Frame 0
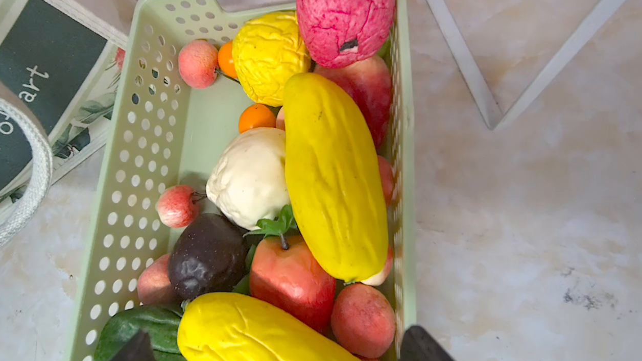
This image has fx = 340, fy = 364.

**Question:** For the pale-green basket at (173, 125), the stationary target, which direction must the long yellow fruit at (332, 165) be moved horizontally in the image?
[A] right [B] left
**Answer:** B

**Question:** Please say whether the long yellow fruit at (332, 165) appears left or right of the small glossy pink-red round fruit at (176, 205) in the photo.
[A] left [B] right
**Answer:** B

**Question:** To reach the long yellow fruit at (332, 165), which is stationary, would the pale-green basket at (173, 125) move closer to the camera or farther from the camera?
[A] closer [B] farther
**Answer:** A

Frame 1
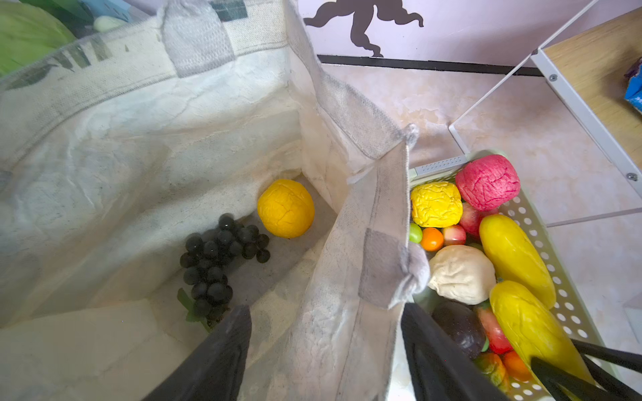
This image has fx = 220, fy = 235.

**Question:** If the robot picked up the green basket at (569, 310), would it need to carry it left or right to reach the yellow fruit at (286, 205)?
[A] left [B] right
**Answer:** A

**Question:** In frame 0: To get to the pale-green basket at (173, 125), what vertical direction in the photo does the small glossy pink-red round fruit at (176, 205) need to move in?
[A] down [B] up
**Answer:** B

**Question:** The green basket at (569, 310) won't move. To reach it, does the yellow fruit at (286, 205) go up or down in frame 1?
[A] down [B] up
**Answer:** A

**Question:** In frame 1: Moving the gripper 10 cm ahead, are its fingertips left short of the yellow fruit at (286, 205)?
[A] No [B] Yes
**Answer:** B

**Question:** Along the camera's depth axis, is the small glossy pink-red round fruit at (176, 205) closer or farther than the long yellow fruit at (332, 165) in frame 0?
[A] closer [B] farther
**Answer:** B

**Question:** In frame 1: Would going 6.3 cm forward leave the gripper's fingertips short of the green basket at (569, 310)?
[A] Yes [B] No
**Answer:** A

